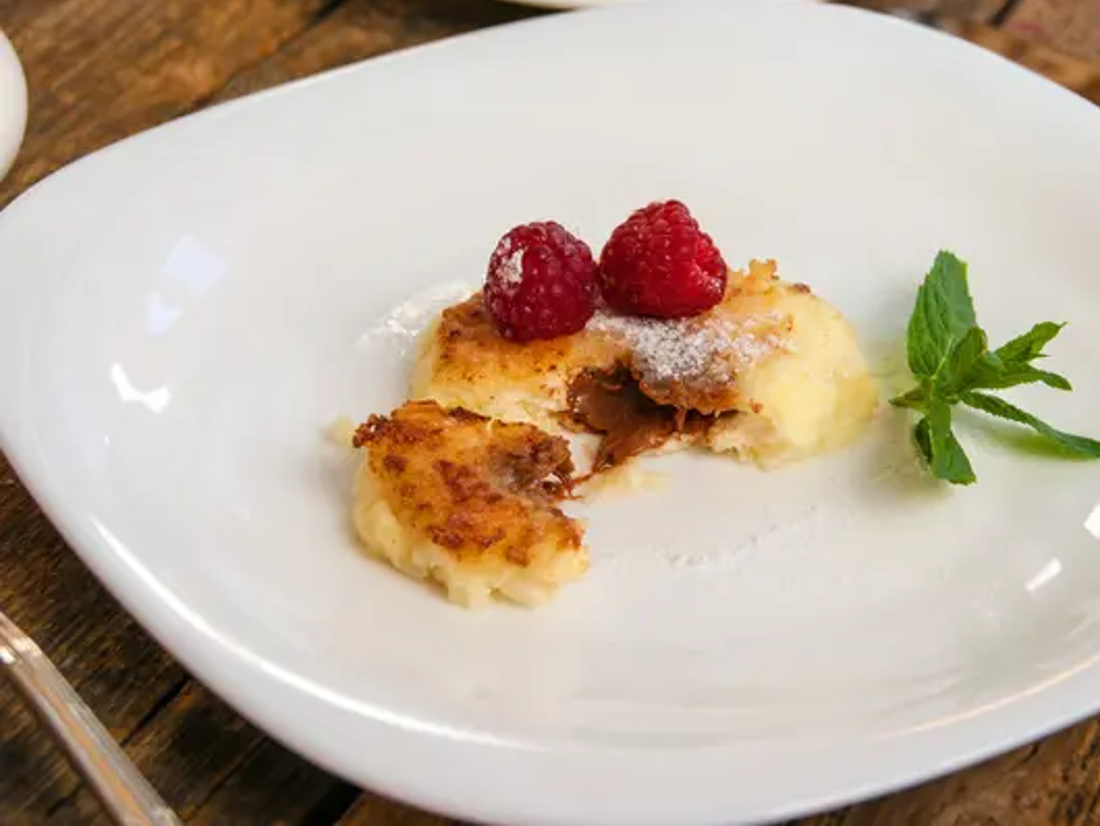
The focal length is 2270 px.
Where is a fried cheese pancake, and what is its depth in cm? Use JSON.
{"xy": [468, 503], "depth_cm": 35.5}
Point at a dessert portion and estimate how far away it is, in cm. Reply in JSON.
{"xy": [600, 384], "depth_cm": 38.9}
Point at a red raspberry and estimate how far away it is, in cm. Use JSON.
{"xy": [663, 264], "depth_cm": 38.3}
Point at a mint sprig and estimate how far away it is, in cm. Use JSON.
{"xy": [972, 372], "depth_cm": 38.2}
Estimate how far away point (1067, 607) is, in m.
0.35
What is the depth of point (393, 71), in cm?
43.3
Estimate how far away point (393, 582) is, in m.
0.35
